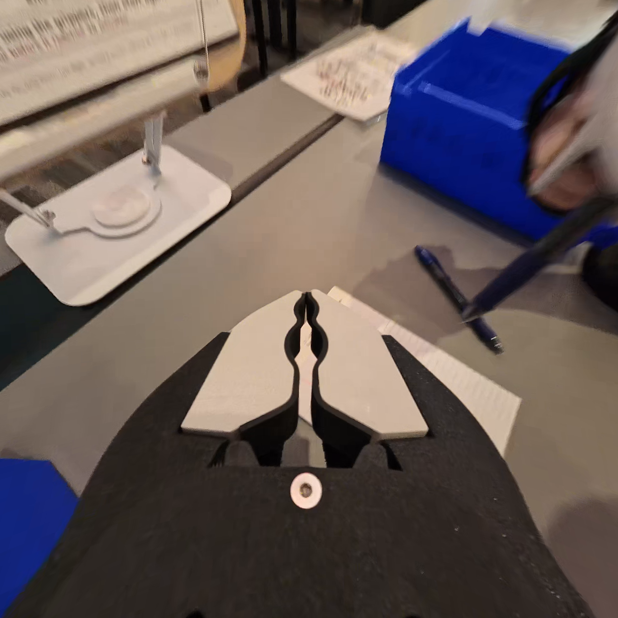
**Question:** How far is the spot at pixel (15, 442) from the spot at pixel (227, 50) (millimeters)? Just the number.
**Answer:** 374

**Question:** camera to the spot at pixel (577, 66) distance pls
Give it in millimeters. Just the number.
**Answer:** 103

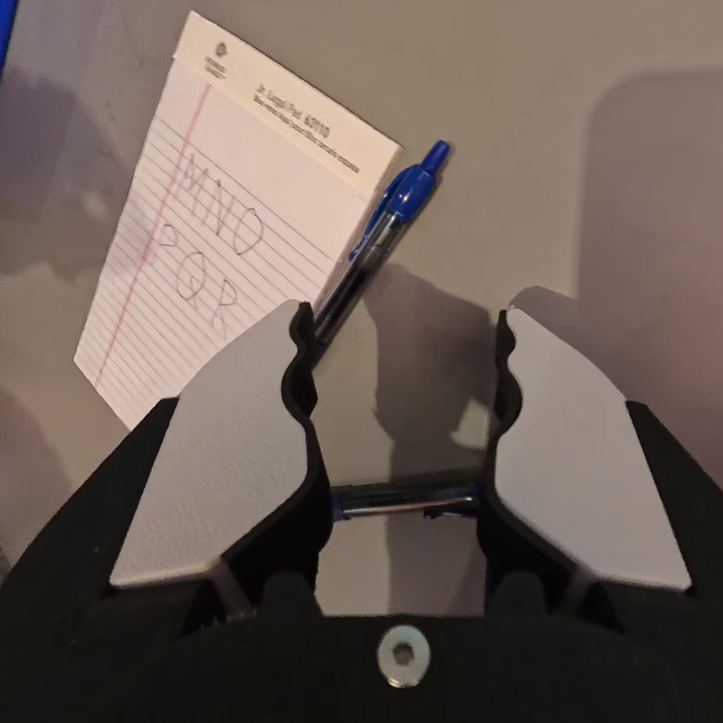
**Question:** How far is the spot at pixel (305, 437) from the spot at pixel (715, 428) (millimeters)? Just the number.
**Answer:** 121

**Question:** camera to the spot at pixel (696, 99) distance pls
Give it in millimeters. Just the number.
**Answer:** 113

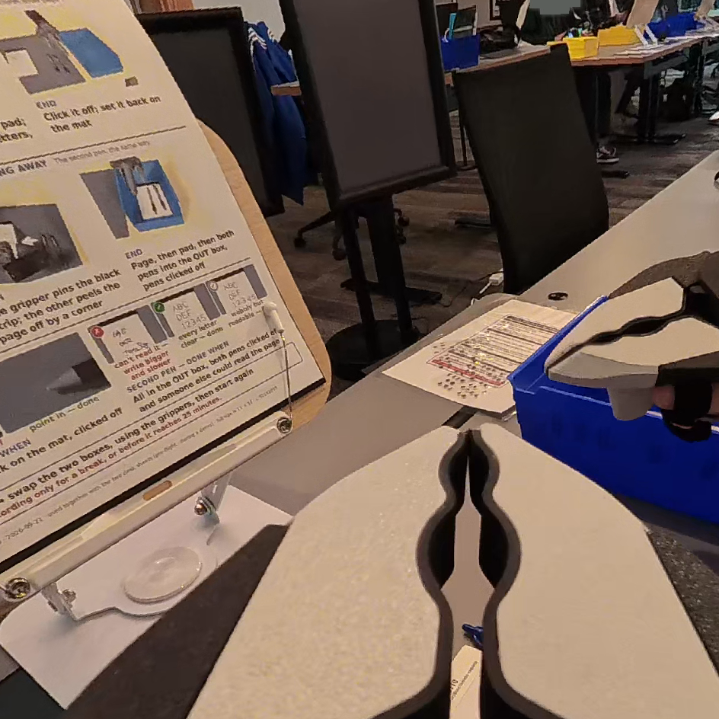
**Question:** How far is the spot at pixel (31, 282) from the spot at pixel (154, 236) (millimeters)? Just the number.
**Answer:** 81

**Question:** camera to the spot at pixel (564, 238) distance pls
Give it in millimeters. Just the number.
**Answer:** 1448

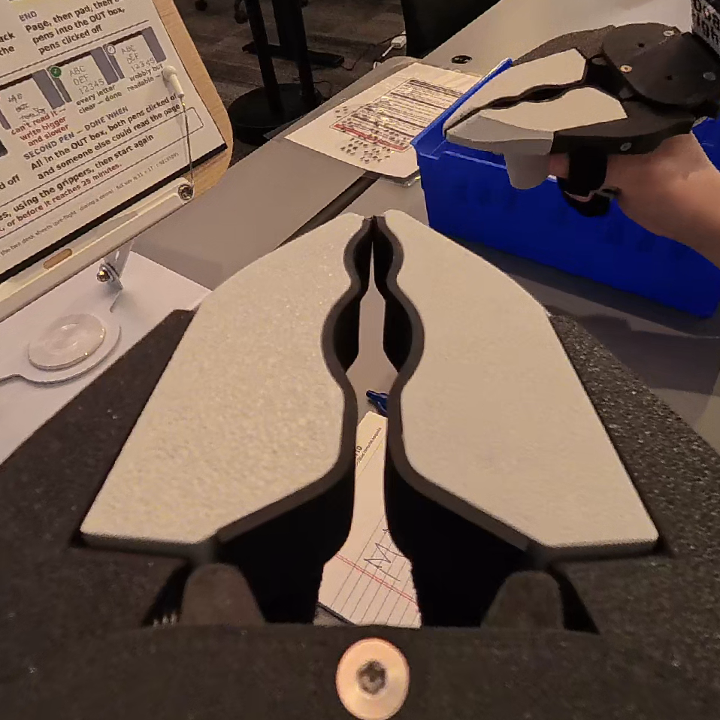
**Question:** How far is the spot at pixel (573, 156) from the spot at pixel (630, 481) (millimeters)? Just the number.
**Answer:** 293

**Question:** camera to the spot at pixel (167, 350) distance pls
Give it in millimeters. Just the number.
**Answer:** 90

